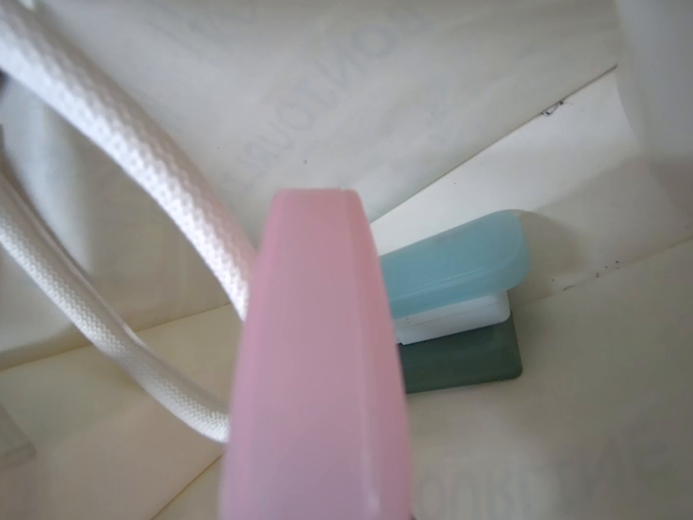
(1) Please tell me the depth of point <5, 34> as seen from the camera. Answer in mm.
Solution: ~55 mm
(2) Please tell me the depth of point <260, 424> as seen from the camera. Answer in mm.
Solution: ~56 mm
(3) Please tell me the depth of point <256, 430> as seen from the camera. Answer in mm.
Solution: ~56 mm
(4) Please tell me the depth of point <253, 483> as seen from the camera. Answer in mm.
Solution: ~53 mm
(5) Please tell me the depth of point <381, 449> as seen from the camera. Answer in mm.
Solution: ~57 mm
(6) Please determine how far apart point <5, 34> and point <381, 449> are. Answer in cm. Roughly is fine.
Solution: ~10 cm
